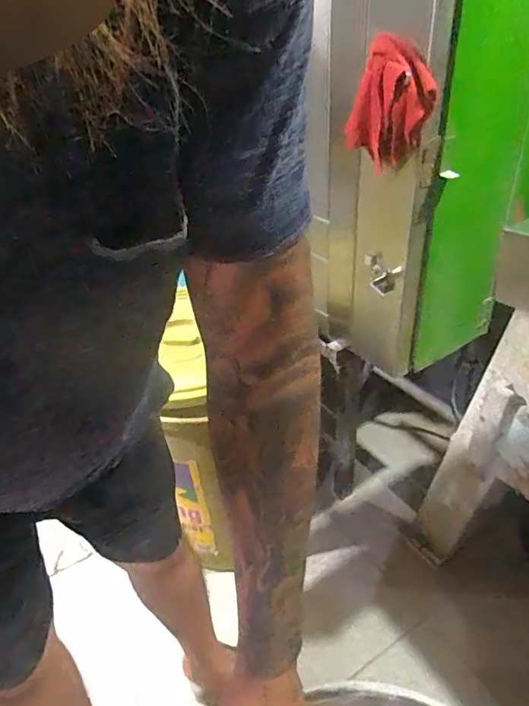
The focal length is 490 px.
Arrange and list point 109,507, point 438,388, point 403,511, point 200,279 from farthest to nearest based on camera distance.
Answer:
point 438,388, point 403,511, point 109,507, point 200,279

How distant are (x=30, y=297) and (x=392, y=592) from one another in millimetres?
1248

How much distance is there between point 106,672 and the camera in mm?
968

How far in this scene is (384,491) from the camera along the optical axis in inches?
54.92

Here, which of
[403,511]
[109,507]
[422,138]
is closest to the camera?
[109,507]

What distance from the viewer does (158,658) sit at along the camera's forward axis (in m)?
1.036

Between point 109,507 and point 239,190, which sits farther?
point 109,507

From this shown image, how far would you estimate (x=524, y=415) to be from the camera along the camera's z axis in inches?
33.12

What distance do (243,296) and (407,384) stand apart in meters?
1.489

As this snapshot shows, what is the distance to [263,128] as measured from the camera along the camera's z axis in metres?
0.270

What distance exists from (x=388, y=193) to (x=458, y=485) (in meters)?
0.623

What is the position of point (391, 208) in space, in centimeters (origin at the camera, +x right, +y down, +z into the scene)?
(21.2, -24.0, 81.3)

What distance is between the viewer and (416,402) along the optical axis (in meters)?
1.672

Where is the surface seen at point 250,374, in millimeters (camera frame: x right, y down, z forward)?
(-10, 15, 336)

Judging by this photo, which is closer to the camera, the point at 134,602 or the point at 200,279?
the point at 200,279

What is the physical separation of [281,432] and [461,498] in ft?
2.721

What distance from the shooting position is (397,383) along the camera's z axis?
5.674 feet

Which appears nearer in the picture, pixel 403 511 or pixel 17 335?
pixel 17 335

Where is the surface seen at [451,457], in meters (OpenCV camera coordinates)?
(0.399, 0.222, 1.037)

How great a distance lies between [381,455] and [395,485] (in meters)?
0.122

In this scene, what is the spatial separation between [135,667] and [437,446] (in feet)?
3.306

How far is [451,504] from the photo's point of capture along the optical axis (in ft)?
3.453

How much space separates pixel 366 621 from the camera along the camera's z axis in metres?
1.060
